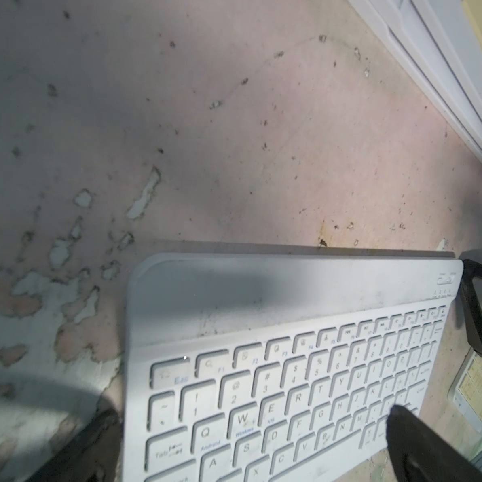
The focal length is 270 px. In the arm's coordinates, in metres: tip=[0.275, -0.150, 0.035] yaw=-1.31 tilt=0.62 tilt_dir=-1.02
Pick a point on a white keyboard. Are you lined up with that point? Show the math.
White keyboard: at (266, 403)
Where the gripper would land if lowered vertically: (228, 377)
Gap right in the picture ≈ 0.019 m
Gap up in the picture ≈ -0.022 m
Picture right, in the arm's axes = (cos(yaw), sin(yaw)) = (cos(-1.31), sin(-1.31)) = (0.258, -0.966)
Picture up, in the arm's axes = (-sin(yaw), cos(yaw)) = (0.966, 0.258)
Move = gap right × picture right + gap up × picture up = 0.019 × (0.258, -0.966) + (-0.022) × (0.966, 0.258) = (-0.016, -0.024) m
Goal = tip + move = (0.275, -0.150) + (-0.016, -0.024) = (0.259, -0.174) m
Length of the move = √((-0.016)² + (-0.024)²) = 0.029 m
Lined up (within 0.02 m)? 0.029 ≥ 0.02, so no
